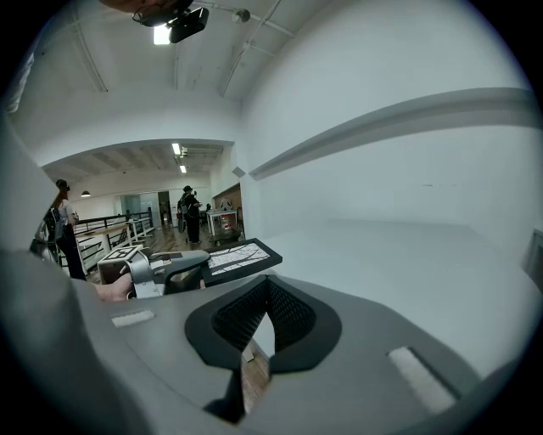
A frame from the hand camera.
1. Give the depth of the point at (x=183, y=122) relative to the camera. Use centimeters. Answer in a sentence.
The distance from the camera to the point at (x=183, y=122) is 160.5 cm.
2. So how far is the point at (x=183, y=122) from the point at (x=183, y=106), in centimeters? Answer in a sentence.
In the real scene, the point at (x=183, y=122) and the point at (x=183, y=106) are separated by 33.4 cm, point to point.
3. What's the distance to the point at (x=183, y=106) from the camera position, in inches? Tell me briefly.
The depth of the point at (x=183, y=106) is 60.8 in.
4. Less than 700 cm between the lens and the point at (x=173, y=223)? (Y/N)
Y
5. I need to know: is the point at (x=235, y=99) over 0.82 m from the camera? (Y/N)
Y
